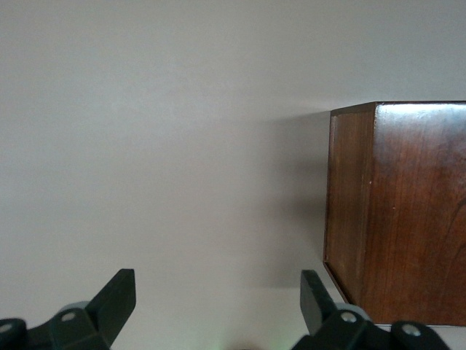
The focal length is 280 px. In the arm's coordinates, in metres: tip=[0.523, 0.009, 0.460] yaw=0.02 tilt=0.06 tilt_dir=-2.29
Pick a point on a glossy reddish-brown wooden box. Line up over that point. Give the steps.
Glossy reddish-brown wooden box: pixel (395, 251)
Spot straight below the gripper: (239, 178)
Gap right in the picture ≈ 0.237 m
Gap up in the picture ≈ -0.085 m
Picture right, in the arm's axes = (cos(yaw), sin(yaw)) = (cos(0.02), sin(0.02)) = (1.000, 0.020)
Picture up, in the arm's axes = (-sin(yaw), cos(yaw)) = (-0.020, 1.000)
Move = gap right × picture right + gap up × picture up = 0.237 × (1.000, 0.020) + (-0.085) × (-0.020, 1.000) = (0.239, -0.080) m
Target = tip + move = (0.523, 0.009) + (0.239, -0.080) = (0.762, -0.071) m
Length of the move = √(0.239² + (-0.080)²) = 0.252 m
Already lined up (within 0.02 m)? 0.252 ≥ 0.02, so no
